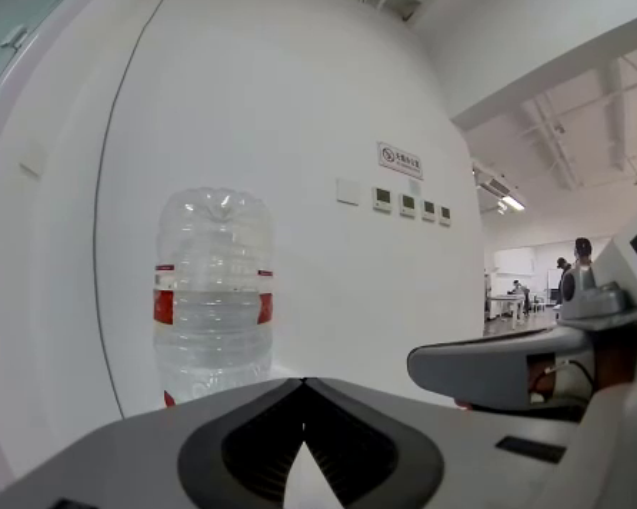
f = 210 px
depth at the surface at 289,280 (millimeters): 660
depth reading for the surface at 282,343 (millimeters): 625
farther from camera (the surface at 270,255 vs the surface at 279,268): surface at 279,268
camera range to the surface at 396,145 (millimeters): 946
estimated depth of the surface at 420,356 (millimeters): 125
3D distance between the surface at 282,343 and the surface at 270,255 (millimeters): 322
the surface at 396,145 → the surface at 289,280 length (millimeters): 809
